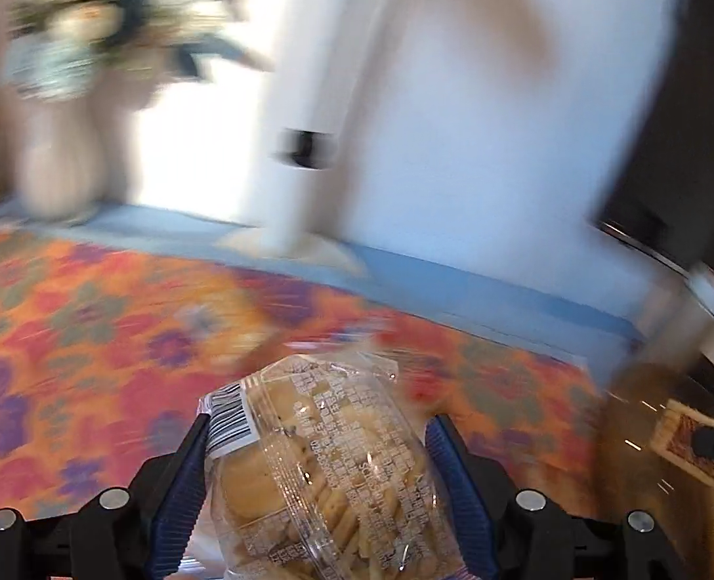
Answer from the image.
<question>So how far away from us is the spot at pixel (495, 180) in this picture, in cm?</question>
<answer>Somewhere near 46.0 cm.</answer>
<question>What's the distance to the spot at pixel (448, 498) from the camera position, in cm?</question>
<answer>Maybe 9.3 cm.</answer>
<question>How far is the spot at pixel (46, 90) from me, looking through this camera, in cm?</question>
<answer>About 25.6 cm.</answer>
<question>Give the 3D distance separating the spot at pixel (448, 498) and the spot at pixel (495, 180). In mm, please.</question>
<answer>Roughly 437 mm in a straight line.</answer>
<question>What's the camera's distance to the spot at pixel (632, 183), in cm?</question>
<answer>Roughly 34.7 cm from the viewpoint.</answer>
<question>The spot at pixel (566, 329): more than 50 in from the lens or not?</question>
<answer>No.</answer>
